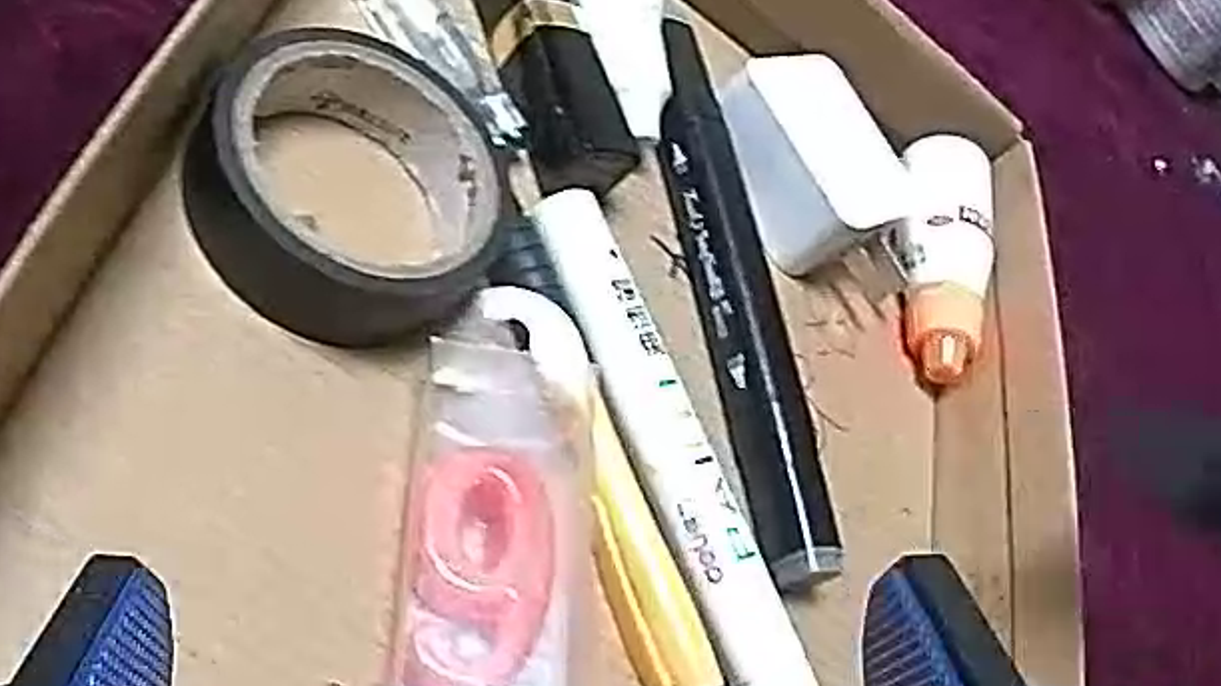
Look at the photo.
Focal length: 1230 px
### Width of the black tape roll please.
5.5cm

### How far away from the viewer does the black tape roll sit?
22.4cm

